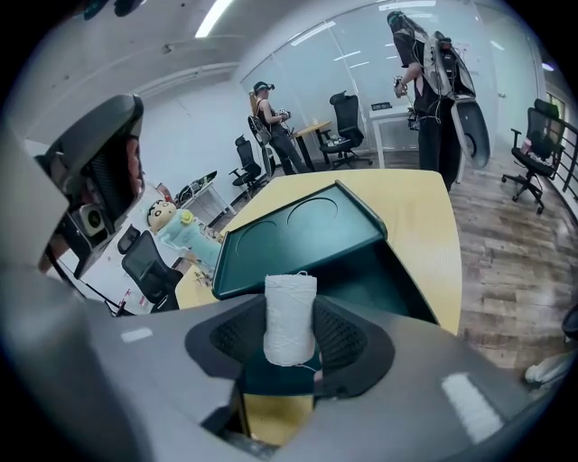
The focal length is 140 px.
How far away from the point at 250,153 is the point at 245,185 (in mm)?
735

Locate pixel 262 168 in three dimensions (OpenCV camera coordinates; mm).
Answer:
(-691, -1429, 3069)

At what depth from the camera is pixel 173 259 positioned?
204.5 centimetres

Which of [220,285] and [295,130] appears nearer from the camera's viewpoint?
[220,285]

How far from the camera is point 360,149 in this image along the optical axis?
207.4 cm

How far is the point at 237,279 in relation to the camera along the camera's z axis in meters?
0.173

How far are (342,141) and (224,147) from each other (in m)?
2.213

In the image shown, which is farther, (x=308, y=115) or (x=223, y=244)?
(x=308, y=115)

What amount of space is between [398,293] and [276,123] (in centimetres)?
194.8

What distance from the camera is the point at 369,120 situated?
1.618 metres

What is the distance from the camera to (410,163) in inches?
53.36

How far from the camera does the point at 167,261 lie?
195.2cm

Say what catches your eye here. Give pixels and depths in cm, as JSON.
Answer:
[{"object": "dark green box", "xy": [387, 283], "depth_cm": 14.9}]

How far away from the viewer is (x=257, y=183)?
2781 millimetres

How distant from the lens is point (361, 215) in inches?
6.38

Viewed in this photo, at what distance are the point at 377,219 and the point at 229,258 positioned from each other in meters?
0.220

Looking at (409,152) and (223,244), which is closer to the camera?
(223,244)

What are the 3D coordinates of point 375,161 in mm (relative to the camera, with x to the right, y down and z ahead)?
(1266, -1008, 1741)
